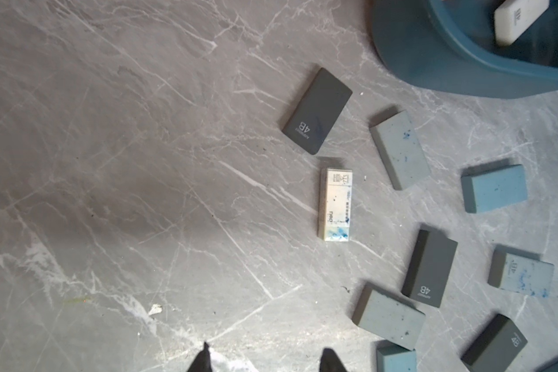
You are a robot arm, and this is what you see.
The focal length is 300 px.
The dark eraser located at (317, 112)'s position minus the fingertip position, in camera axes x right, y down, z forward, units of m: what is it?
(0.030, -0.099, 0.087)
